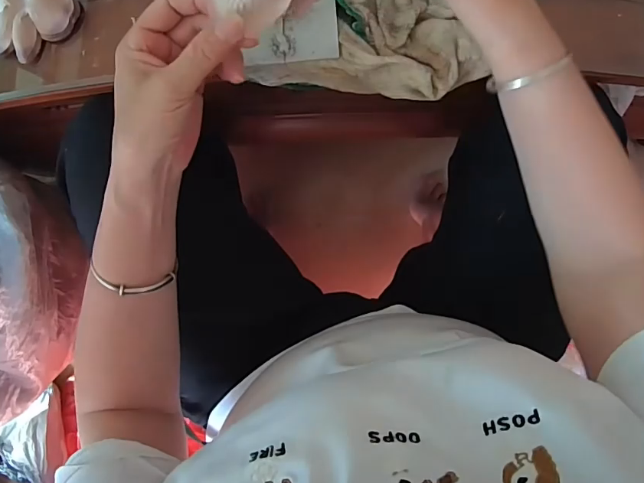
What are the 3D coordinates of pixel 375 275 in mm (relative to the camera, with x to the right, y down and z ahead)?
(99, 64, 878)

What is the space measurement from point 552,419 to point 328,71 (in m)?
0.277

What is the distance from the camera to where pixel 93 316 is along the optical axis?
1.020 ft

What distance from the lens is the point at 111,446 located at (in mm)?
263

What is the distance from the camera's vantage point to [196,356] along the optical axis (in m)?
0.460

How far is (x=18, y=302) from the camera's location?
0.388m

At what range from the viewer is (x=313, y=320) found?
1.578 feet

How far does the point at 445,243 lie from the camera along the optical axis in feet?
1.540

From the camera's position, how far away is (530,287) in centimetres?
35.9

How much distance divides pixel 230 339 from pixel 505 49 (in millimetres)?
363

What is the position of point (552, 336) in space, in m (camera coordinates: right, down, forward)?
(0.183, 0.079, 0.340)

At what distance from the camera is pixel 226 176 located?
1.517ft

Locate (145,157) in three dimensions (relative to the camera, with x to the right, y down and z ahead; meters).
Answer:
(-0.108, -0.049, 0.268)

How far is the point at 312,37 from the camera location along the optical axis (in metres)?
0.320
